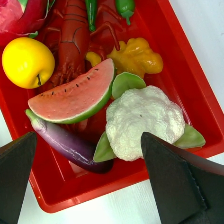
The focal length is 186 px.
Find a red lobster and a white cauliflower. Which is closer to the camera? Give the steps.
Red lobster: pixel (74, 39), depth ~ 29.4 cm
White cauliflower: pixel (142, 120), depth ~ 24.4 cm
Comparison: 24.4 < 29.4
Closer to the camera: white cauliflower
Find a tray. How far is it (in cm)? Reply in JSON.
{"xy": [202, 105], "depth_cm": 25.5}
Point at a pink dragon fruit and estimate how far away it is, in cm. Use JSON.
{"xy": [12, 16], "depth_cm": 28.3}
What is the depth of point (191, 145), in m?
0.253
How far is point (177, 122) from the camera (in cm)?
25.7
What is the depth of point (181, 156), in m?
0.092
